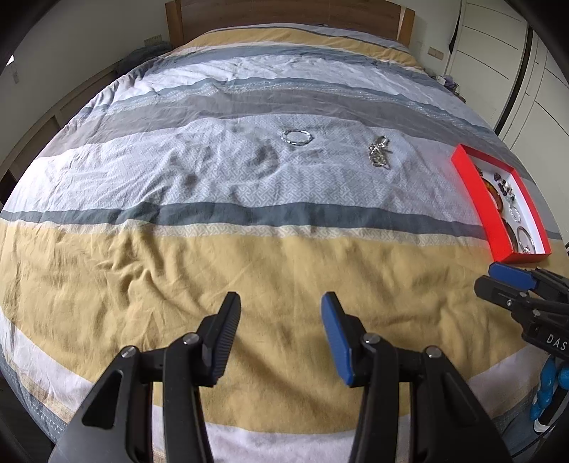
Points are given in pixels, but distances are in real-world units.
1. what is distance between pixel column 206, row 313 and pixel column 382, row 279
14.7 centimeters
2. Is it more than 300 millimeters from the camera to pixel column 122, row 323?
No
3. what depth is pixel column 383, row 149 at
27.1 centimeters
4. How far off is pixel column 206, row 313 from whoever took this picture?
15.5 centimeters
